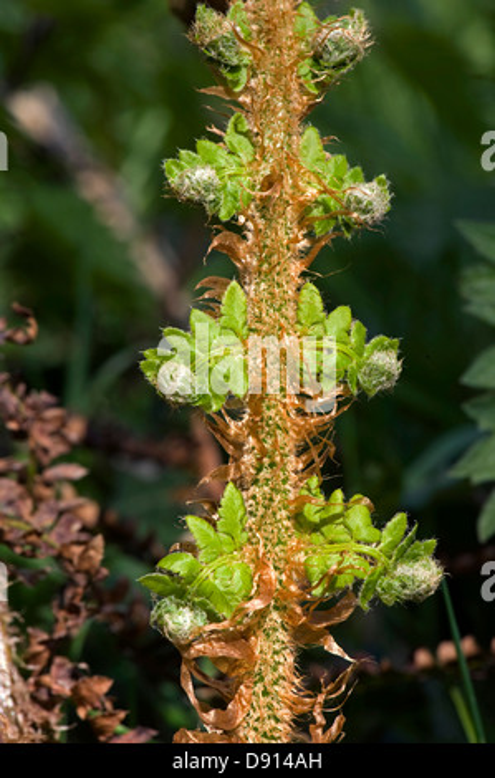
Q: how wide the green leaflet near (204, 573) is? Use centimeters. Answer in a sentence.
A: The width of the green leaflet near (204, 573) is 1.5 centimeters.
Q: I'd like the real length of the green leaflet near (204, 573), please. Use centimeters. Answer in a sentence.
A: The maximum extent of the green leaflet near (204, 573) is roughly 2.6 centimeters.
